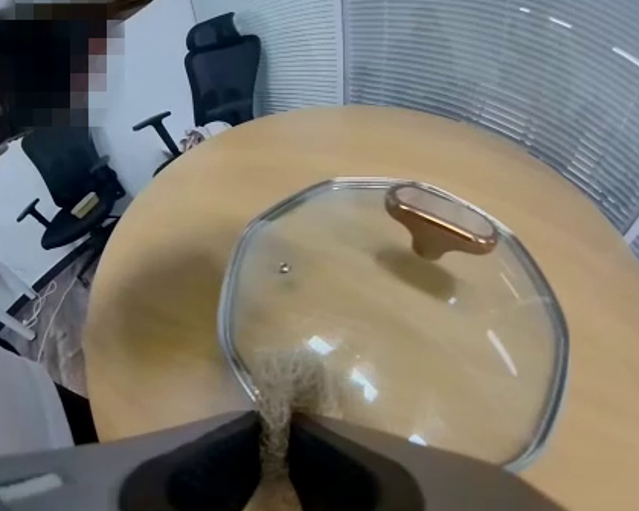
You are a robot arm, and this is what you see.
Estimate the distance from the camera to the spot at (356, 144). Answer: Close to 43.0 centimeters.
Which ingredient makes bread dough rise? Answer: Yeast
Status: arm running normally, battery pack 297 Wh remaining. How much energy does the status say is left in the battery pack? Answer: 297 Wh
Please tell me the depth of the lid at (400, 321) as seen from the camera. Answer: The depth is 16.9 centimeters.
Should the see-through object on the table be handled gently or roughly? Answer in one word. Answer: Gently
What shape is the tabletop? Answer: The tabletop looks round.
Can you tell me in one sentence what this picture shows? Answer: A gripper holds some frayed, stringy fibres over a glass lid with a copper-coloured handle on a wooden table, with black office chairs and window blinds in the background.
